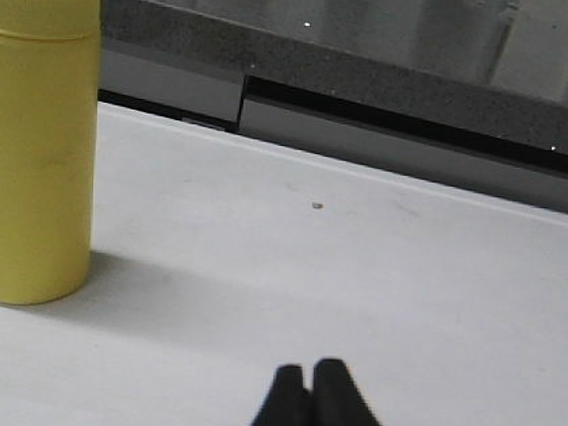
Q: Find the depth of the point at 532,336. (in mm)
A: 418 mm
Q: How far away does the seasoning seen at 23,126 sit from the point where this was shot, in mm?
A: 299 mm
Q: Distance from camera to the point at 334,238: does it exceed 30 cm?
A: Yep
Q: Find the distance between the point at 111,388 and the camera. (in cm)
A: 31.6 cm
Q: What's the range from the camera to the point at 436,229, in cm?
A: 51.3 cm
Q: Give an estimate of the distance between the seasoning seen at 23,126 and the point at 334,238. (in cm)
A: 23.7 cm
